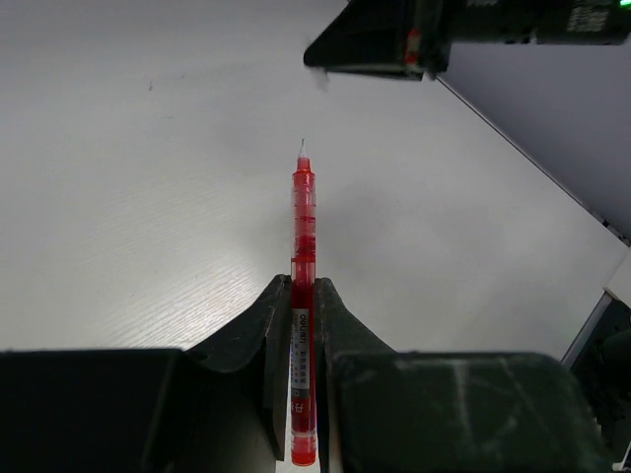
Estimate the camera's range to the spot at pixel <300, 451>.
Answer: About 5.0 in.
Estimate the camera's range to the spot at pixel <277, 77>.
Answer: About 20.7 in.
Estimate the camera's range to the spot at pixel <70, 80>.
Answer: About 16.0 in.
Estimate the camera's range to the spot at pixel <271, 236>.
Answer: About 14.7 in.
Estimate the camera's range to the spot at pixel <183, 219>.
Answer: About 13.9 in.
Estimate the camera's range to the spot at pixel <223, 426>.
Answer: About 2.0 in.
